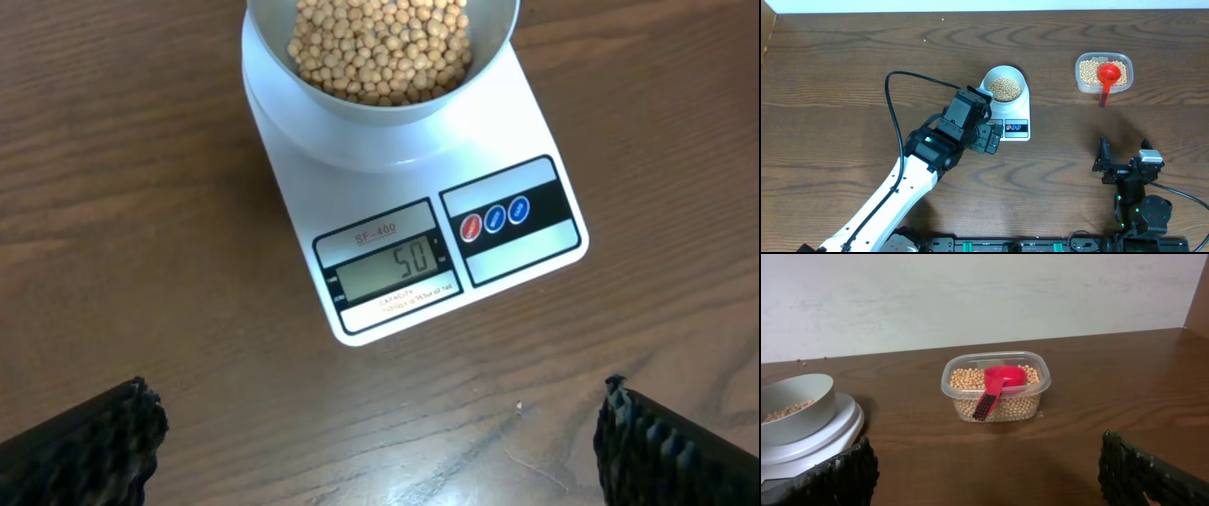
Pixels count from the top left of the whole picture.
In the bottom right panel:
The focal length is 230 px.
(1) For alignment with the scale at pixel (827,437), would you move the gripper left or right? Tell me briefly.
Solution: For the scale at pixel (827,437), it's left.
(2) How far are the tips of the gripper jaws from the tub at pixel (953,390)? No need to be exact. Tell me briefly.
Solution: 22 centimeters away.
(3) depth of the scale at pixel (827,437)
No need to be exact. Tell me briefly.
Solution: Approximately 30 centimeters.
